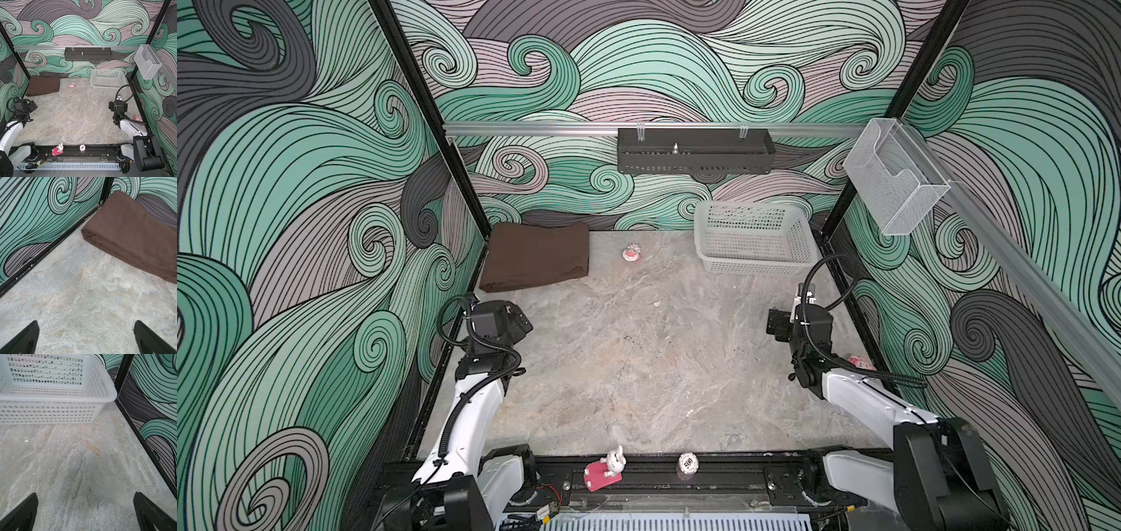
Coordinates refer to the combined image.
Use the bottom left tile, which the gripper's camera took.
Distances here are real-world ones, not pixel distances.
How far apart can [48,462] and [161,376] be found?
0.388 m

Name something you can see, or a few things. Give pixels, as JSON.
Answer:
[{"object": "white mesh basket", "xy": [31, 397]}]

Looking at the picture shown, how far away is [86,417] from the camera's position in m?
0.273

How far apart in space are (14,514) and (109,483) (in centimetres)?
18.7

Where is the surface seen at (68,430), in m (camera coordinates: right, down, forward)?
(-0.057, -0.032, 0.286)

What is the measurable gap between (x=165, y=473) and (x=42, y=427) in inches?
15.54

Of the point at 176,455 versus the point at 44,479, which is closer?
the point at 44,479

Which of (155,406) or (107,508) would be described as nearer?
(107,508)

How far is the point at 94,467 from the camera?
238 mm

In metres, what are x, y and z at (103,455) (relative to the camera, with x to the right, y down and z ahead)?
(0.038, 0.032, 0.258)

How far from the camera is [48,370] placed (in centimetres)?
35.3

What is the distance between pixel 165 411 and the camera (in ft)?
0.991

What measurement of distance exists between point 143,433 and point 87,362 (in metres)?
0.320

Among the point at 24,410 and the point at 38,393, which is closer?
the point at 24,410

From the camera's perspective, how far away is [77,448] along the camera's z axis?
10.18 inches

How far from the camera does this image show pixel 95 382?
0.324 m

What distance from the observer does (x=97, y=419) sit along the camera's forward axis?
331mm

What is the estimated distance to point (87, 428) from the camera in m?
0.301
